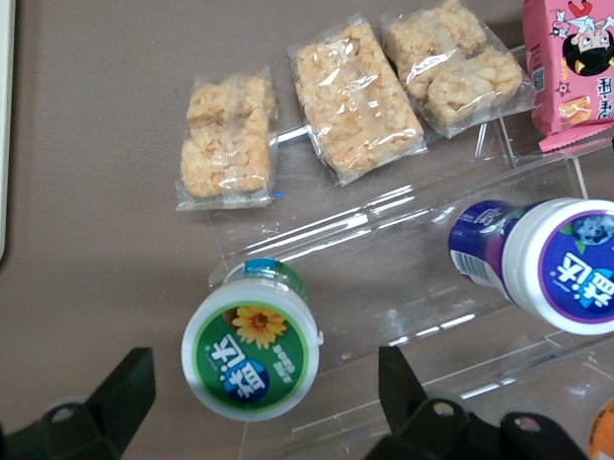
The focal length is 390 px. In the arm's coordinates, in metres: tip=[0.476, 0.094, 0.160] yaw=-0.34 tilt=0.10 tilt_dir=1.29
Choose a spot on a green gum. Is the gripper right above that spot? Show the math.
Green gum: at (252, 350)
Spot straight below the gripper: (269, 351)
Offset right in the image: about -0.007 m
Offset up in the image: about 0.002 m
Image right, in the arm's axes = (cos(yaw), sin(yaw)) = (cos(-0.34), sin(-0.34)) = (0.943, -0.333)
Image up, in the arm's axes = (-sin(yaw), cos(yaw)) = (0.333, 0.943)
Move = offset right * image right + offset up * image up = -0.007 * (0.943, -0.333) + 0.002 * (0.333, 0.943) = (-0.006, 0.004) m
New position = tip + move = (0.476, 0.094) + (-0.006, 0.004) = (0.470, 0.098) m
Distance to move = sqrt((-0.006)^2 + 0.004^2) = 0.007 m
Lined up (within 0.02 m)? 0.007 < 0.02, so yes
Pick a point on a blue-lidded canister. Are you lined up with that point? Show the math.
Blue-lidded canister: at (541, 262)
Spot straight below the gripper: (269, 351)
Offset right in the image: about 0.108 m
Offset up in the image: about 0.033 m
Image right, in the arm's axes = (cos(yaw), sin(yaw)) = (cos(-0.34), sin(-0.34)) = (0.943, -0.333)
Image up, in the arm's axes = (-sin(yaw), cos(yaw)) = (0.333, 0.943)
Move = offset right * image right + offset up * image up = 0.108 * (0.943, -0.333) + 0.033 * (0.333, 0.943) = (0.113, -0.005) m
New position = tip + move = (0.476, 0.094) + (0.113, -0.005) = (0.589, 0.089) m
Distance to move = sqrt(0.113^2 + (-0.005)^2) = 0.113 m
Lined up (within 0.02 m)? 0.113 >= 0.02, so no
